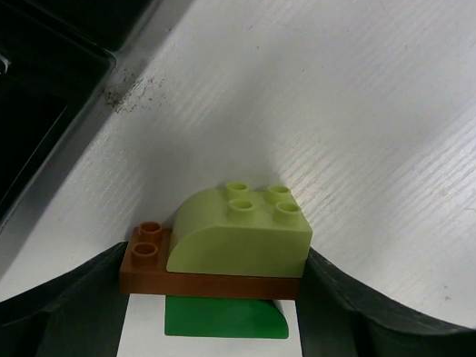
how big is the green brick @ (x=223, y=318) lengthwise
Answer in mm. 44 mm
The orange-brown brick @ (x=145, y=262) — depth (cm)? 12.0 cm
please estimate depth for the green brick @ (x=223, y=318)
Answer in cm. 12.8 cm
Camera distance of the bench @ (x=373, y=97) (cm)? 13.0 cm
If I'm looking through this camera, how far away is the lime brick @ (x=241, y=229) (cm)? 11.2 cm
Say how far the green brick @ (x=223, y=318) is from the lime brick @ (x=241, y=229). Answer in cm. 3.7 cm
